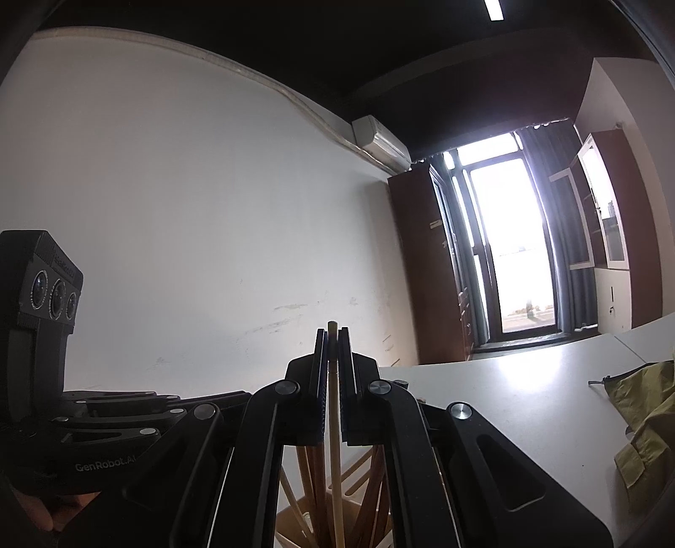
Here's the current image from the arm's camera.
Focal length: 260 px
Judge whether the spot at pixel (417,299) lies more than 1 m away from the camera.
Yes.
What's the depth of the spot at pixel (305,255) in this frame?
I'd estimate 125.8 cm.
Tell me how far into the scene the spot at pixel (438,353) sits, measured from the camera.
It's about 213.4 cm away.
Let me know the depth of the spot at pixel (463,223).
Somewhere near 274.7 cm.
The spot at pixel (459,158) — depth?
It's about 278.2 cm away.
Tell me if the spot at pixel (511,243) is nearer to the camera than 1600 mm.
No.
